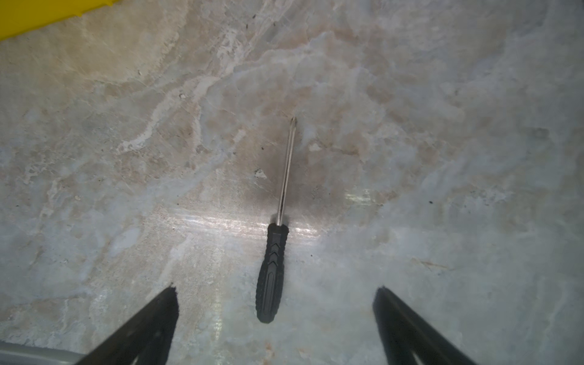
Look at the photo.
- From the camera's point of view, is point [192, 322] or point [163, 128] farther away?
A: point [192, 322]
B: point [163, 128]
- A
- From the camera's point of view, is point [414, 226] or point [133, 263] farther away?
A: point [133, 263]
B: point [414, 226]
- A
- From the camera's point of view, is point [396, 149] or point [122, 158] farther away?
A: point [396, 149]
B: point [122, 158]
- B
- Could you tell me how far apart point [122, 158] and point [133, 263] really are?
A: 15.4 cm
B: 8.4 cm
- B
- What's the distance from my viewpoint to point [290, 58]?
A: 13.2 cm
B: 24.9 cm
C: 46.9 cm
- A
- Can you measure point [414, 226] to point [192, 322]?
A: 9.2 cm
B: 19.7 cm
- B
